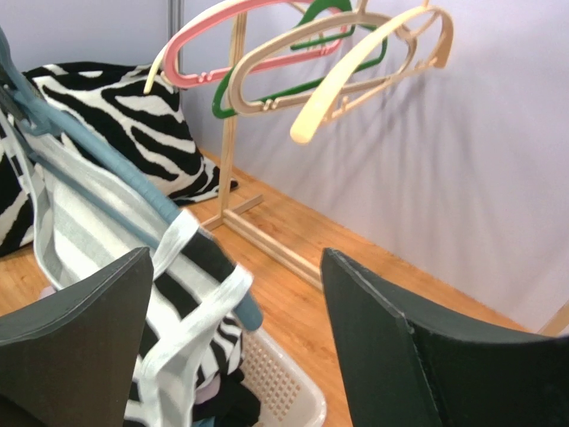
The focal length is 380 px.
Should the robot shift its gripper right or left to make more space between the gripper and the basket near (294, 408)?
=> left
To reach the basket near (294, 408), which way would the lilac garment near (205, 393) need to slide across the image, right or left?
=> right
